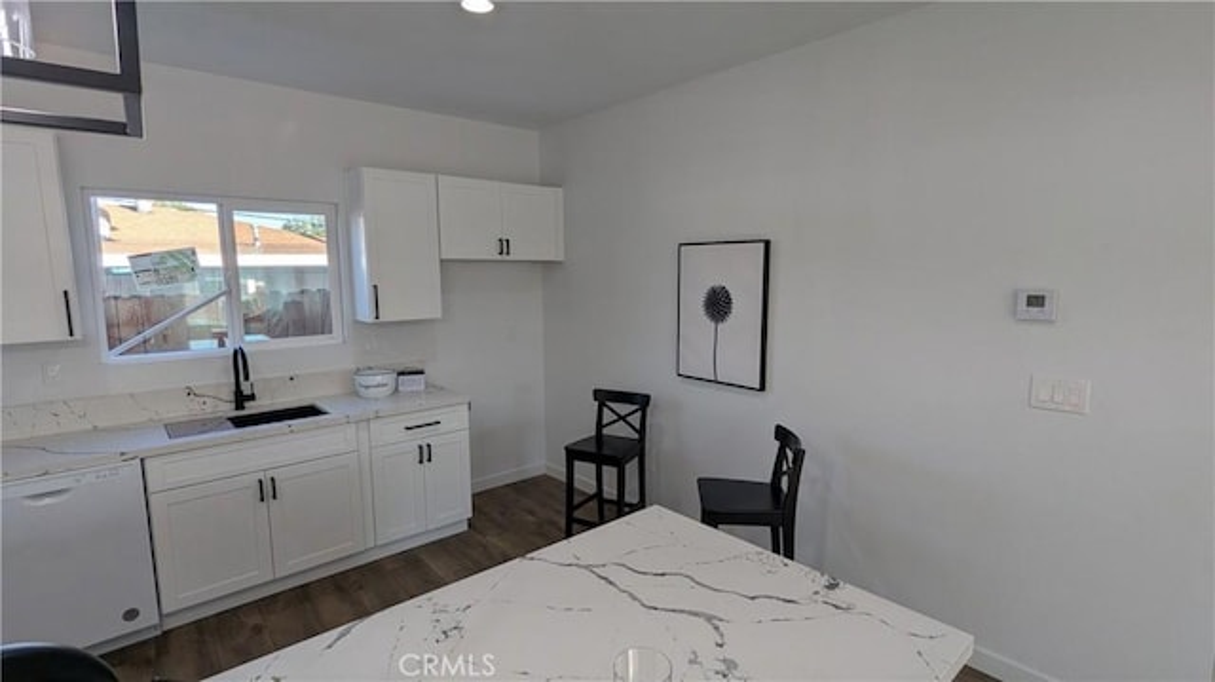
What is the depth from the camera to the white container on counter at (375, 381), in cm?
346.7
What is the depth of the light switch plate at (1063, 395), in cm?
207.2
